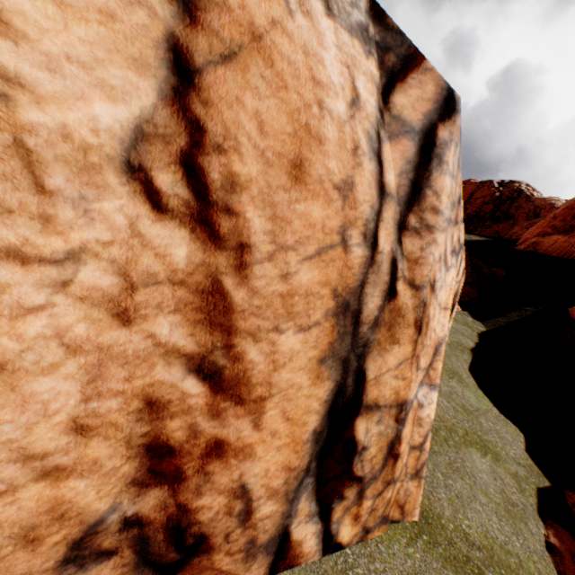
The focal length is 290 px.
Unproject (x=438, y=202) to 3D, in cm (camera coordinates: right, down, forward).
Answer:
(236, -132, 448)

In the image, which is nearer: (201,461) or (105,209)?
(105,209)

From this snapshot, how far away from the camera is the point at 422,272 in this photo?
455 centimetres

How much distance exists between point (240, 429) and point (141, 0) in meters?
3.86

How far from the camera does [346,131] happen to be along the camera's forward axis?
3371mm

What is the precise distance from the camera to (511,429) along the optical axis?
9.84 meters

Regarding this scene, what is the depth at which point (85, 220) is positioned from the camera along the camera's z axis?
205cm

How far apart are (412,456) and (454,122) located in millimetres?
5877

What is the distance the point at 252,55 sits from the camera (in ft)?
8.39

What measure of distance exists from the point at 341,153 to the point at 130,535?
459 cm

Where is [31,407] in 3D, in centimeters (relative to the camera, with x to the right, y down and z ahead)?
(-185, 87, 208)

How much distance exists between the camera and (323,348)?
12.1 ft

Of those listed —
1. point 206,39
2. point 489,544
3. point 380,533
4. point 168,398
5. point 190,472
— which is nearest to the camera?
point 206,39

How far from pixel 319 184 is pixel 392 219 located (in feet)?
4.82

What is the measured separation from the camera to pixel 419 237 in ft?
14.5

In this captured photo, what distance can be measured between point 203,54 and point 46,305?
7.46 ft

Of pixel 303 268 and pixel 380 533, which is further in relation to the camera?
pixel 380 533

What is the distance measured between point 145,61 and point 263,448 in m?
3.92

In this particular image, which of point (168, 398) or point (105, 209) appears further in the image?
point (168, 398)

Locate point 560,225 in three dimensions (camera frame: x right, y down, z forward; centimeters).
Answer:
(2509, -566, 2645)

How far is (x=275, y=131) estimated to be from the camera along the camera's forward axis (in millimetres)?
2801

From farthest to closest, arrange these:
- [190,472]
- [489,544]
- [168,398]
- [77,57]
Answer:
1. [489,544]
2. [190,472]
3. [168,398]
4. [77,57]

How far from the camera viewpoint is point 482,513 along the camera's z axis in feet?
21.2
